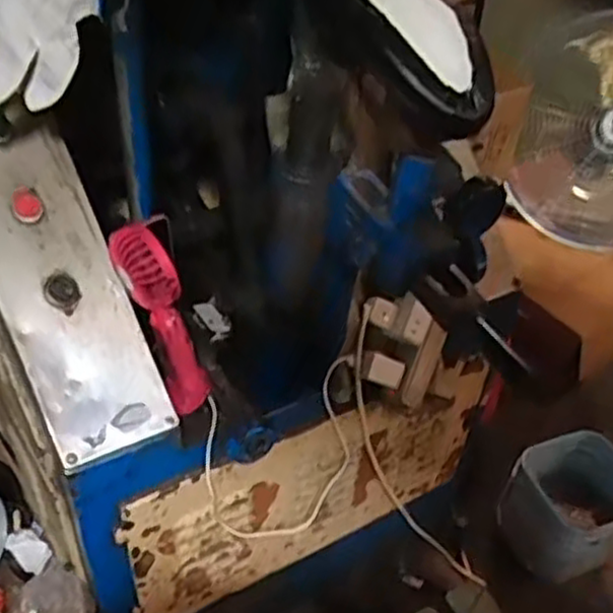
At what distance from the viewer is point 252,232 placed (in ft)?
3.431

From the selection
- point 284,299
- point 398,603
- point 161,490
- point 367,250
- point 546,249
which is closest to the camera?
point 367,250

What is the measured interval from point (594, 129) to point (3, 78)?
1.348 metres

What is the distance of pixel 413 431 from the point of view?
3.599ft

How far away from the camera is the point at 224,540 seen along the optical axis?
0.981 m

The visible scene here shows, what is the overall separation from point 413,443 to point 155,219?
19.80 inches

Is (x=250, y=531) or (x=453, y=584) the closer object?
(x=250, y=531)

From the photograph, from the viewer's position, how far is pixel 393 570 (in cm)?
135.1

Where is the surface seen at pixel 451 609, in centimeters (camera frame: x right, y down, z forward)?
(24.5, 51.4, 123.8)

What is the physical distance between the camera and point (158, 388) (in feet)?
2.722

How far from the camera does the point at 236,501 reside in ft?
3.133

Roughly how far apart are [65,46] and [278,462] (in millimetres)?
524

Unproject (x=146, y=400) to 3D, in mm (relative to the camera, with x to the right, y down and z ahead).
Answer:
(-171, 102, 821)

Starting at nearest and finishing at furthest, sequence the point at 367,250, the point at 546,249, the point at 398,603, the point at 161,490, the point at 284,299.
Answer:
the point at 367,250 < the point at 161,490 < the point at 284,299 < the point at 398,603 < the point at 546,249

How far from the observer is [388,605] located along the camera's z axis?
1310 mm

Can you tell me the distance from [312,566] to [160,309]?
2.277ft

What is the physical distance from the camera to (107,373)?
81.4 centimetres

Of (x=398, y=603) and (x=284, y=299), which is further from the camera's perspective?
(x=398, y=603)

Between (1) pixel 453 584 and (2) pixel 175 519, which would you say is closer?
(2) pixel 175 519

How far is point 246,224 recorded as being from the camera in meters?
1.045

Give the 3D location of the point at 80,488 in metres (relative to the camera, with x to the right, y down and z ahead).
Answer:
(-0.240, 0.195, 0.810)

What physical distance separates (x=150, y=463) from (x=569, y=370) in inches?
46.47

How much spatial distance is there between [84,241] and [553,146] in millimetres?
1214
